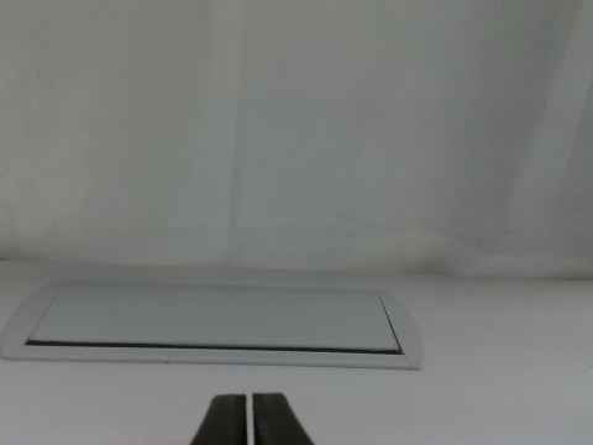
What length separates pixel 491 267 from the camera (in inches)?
23.37

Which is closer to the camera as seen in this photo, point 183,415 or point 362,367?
point 183,415

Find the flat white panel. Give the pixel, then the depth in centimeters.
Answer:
(211, 324), 47.3 centimeters

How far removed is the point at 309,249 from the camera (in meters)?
0.574

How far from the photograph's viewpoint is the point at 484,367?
1.477 feet

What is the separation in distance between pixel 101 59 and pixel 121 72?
0.019 metres

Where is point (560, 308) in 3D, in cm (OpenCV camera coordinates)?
(24.6, 8.0, 53.9)

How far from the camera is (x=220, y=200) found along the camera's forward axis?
0.546 metres

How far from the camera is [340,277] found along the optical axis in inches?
22.43

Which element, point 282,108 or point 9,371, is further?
point 282,108

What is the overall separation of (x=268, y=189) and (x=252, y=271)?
89 millimetres

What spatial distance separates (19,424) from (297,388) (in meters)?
0.187

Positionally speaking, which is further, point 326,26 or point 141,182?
point 141,182

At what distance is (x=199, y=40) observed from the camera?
478 mm

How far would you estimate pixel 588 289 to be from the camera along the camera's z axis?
570 mm

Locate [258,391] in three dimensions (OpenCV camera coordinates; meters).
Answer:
(-0.027, 0.120, 0.399)

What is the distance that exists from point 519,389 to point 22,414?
35.2 cm

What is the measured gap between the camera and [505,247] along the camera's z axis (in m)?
0.583
